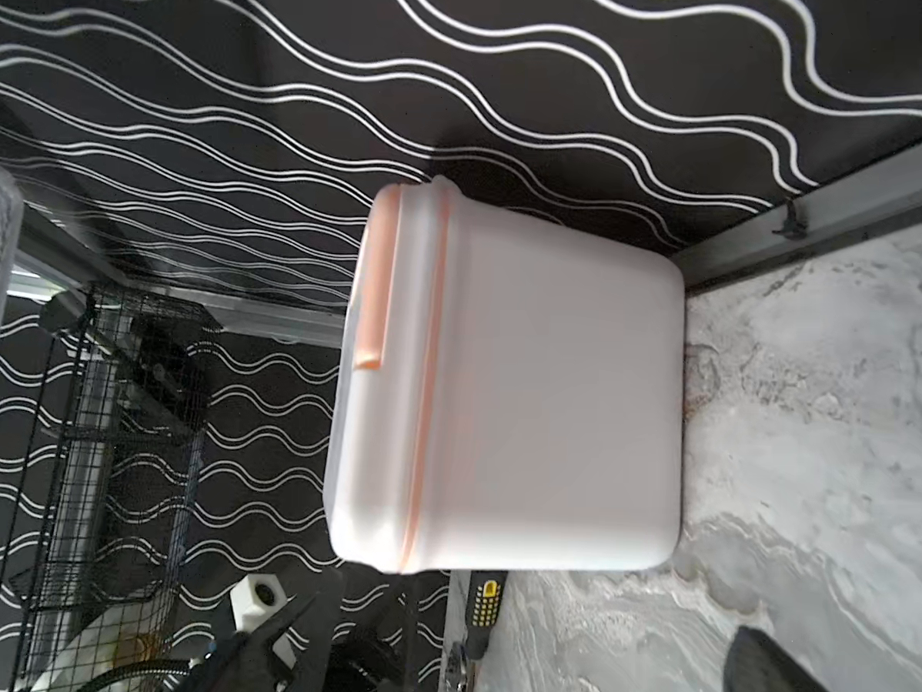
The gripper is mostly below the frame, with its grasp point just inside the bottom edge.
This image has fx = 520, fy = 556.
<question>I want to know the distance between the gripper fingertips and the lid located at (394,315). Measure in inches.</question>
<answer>approx 5.1in</answer>
